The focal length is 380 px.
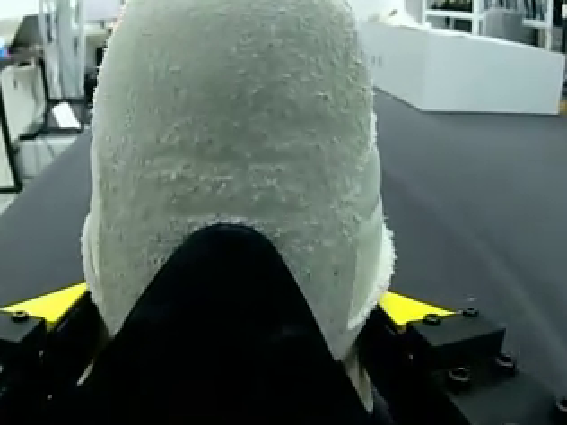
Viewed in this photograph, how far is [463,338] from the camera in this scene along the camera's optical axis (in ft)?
0.242

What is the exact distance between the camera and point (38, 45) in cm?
178.4

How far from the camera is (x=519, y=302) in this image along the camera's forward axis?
5.93 inches

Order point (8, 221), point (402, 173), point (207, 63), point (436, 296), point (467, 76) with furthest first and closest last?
point (467, 76) > point (402, 173) > point (8, 221) > point (436, 296) > point (207, 63)

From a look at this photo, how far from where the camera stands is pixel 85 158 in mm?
285

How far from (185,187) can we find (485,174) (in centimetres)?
28.2

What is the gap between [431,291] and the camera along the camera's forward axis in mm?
162

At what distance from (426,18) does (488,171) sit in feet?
16.697

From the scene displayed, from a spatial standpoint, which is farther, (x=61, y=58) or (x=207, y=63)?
(x=61, y=58)

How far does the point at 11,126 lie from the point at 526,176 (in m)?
2.581

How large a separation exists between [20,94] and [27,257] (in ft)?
8.423

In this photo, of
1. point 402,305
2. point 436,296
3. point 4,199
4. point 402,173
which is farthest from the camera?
point 4,199

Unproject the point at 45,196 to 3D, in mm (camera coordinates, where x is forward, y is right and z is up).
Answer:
(225, -162, 7)

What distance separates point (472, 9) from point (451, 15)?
0.431 meters

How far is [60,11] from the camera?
1.608 meters

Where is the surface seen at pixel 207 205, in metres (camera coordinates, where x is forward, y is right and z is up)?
(0.064, -0.013, 0.001)

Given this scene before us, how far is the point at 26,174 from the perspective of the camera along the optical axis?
167.7 centimetres

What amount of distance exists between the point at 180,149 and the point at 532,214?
9.73 inches

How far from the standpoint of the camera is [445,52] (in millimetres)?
413

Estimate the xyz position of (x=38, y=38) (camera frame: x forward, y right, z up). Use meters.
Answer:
(1.745, -1.449, 1.011)

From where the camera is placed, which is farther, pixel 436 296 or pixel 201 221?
pixel 436 296

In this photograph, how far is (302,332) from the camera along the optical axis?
6.9 cm
